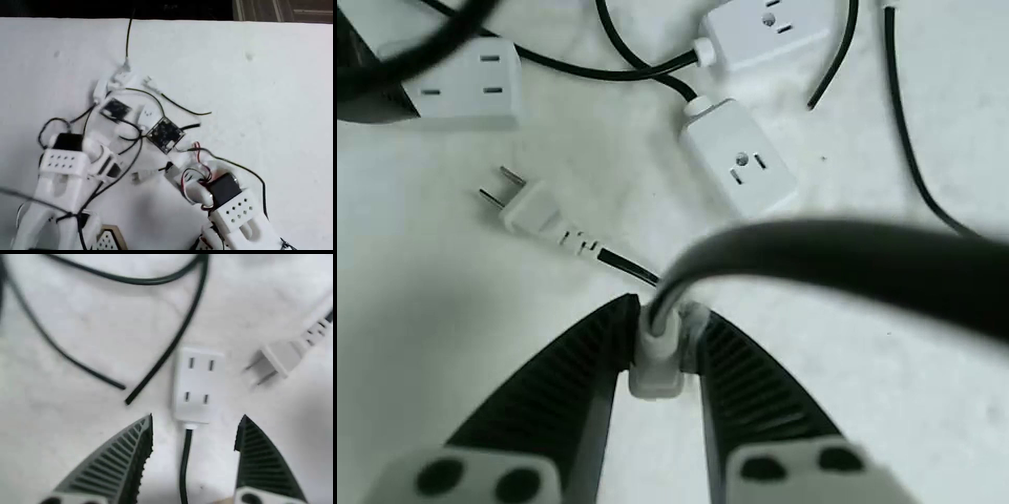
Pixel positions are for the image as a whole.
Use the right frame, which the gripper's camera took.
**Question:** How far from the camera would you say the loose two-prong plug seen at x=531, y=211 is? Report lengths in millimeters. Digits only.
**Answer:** 182

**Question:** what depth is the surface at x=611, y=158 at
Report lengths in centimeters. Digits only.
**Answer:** 20.0

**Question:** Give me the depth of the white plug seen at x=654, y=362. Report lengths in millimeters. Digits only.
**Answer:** 122

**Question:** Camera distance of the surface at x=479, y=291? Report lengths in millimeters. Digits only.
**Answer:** 188

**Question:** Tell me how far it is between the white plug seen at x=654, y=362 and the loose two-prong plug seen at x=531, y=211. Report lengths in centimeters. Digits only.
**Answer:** 9.0

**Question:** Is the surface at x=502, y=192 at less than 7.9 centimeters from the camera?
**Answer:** no

